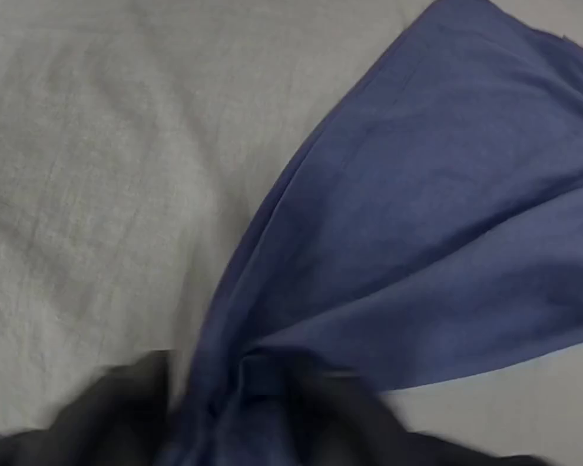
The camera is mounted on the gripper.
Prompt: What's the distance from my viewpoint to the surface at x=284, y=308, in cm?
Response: 15.9 centimeters.

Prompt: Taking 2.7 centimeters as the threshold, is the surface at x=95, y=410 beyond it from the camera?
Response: Yep.

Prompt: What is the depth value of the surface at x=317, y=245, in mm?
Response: 174 millimeters.

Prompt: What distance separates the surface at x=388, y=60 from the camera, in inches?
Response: 8.5 inches.

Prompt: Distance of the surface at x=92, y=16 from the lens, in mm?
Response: 199 millimeters.

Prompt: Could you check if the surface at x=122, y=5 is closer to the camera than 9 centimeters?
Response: Nope.

